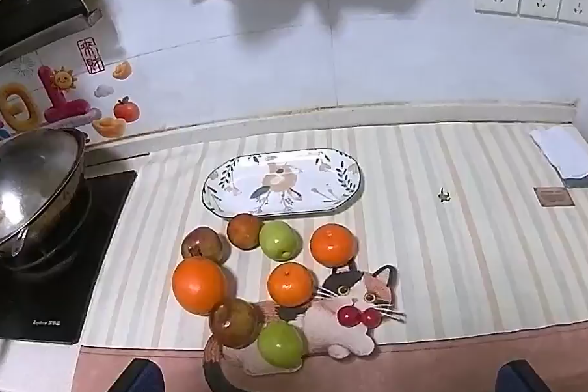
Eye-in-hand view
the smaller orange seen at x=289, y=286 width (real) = 64 millimeters
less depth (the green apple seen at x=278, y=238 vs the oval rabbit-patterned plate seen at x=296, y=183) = the green apple
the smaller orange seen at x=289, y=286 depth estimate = 536 millimeters
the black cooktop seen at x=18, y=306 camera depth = 587 millimeters
